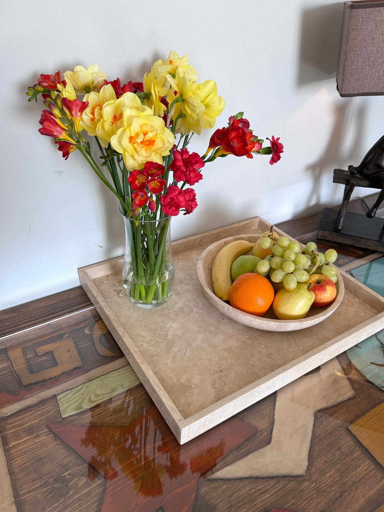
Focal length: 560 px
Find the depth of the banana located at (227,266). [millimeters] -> approx. 1026 millimeters
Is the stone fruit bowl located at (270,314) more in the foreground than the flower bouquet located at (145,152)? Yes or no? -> no
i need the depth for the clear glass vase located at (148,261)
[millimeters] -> approx. 944 millimeters
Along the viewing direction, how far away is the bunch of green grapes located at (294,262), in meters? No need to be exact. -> approx. 0.95 meters
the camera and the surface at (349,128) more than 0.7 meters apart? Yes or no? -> yes
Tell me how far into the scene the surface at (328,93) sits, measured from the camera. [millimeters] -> approx. 1198 millimeters
